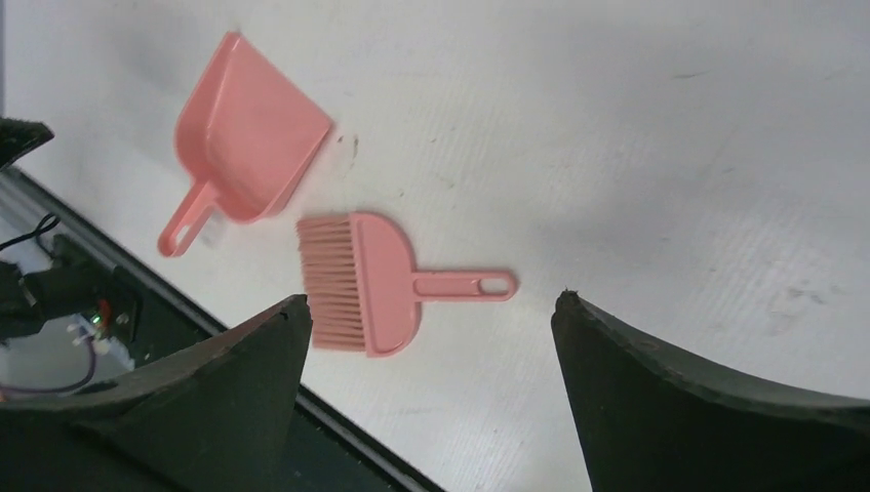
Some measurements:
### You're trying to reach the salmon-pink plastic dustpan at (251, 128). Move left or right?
Left

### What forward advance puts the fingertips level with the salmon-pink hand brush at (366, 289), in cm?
Roughly 12 cm

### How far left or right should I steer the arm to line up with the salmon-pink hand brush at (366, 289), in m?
0.05 m to the left

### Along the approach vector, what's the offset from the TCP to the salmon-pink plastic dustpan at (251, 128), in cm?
Roughly 26 cm

